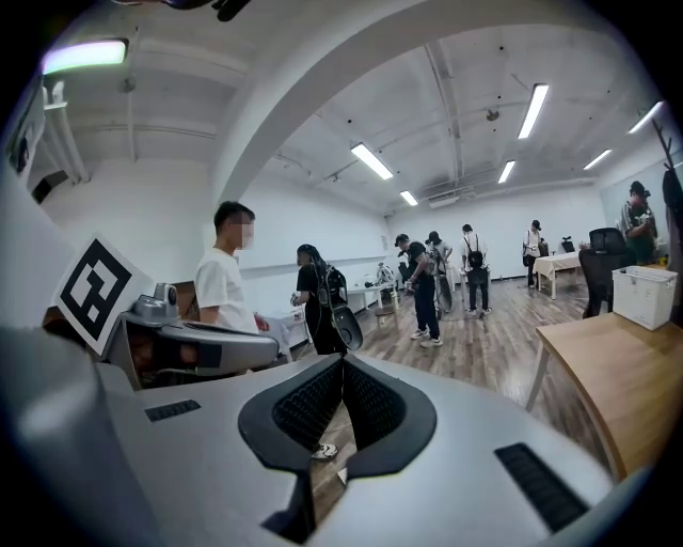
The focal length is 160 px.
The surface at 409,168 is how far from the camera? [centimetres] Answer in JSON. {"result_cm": 325}
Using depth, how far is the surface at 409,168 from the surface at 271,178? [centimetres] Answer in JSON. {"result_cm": 306}
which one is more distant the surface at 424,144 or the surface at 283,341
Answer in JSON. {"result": "surface at 424,144"}
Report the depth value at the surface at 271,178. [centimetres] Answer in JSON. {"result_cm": 234}
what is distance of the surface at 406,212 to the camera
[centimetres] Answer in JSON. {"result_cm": 519}
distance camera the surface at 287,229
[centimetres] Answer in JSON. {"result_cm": 256}
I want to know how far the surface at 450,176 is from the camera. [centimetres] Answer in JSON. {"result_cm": 365}
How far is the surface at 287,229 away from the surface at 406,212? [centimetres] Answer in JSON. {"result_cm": 433}
